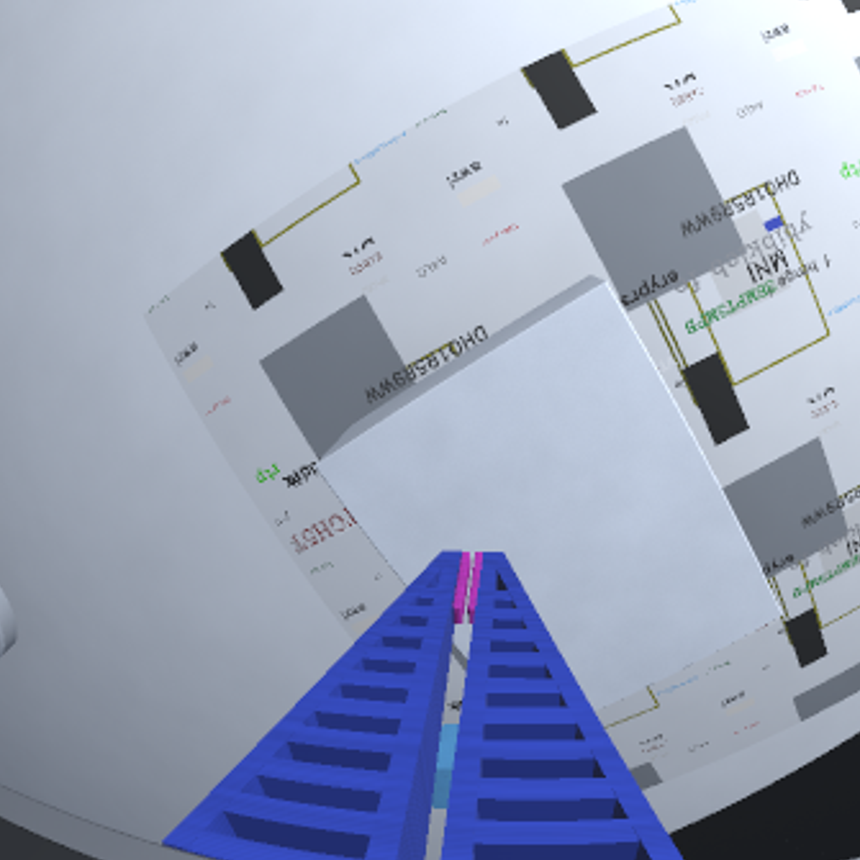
Please report the distance between the lens and the box at (563,494).
a) 36.2 cm b) 23.5 cm c) 86.0 cm d) 55.8 cm
Answer: b
Distance the end effector must still advance to come level with the spot at pixel (784,121)?
a) 16.1 cm b) 23.8 cm
Answer: a
gap between jaw tips and the spot at pixel (856,165)?
a) 55.3 cm b) 26.2 cm c) 12.5 cm
Answer: b
Estimate how far the box at (563,494) sits to the left or right of the gripper tips.
a) 2.7 cm left b) 2.7 cm right
Answer: b
To have my jaws aim straight at the spot at pixel (784,121), which way in my camera view: up or down?
a) down b) up
Answer: b
